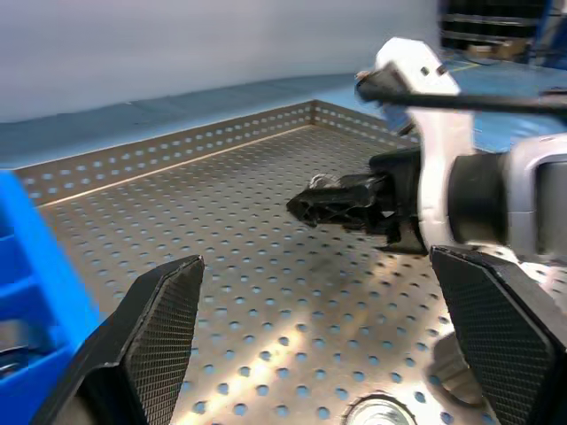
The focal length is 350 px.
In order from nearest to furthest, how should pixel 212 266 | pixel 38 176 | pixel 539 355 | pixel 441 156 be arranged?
pixel 539 355 < pixel 441 156 < pixel 212 266 < pixel 38 176

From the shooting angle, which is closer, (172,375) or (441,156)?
(172,375)

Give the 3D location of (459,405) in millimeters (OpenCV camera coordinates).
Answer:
(94, 103, 185)

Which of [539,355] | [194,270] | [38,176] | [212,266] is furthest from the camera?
[38,176]

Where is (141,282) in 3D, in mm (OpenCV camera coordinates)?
(-33, 16, 81)

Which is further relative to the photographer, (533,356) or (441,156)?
(441,156)

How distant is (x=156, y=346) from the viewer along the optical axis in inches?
2.76

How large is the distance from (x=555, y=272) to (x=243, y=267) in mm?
247

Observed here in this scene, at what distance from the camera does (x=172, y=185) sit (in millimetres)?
388

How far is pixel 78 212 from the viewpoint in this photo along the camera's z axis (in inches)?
13.18

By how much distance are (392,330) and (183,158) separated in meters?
0.33

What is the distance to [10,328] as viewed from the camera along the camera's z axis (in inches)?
7.05

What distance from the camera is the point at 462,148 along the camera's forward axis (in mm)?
195

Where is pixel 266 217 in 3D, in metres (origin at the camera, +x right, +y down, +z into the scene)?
(-0.017, 0.002, 0.337)

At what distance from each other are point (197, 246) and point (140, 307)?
229 millimetres

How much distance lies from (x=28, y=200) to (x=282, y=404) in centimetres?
21.7

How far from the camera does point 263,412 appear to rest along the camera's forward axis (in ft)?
0.59

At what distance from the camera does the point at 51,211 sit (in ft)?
1.11

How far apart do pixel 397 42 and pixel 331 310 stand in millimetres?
171

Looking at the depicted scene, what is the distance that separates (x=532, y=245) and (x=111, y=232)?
0.31 meters

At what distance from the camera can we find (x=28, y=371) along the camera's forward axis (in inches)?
6.29

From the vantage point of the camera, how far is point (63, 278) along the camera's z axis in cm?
18.0

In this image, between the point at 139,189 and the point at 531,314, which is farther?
the point at 139,189
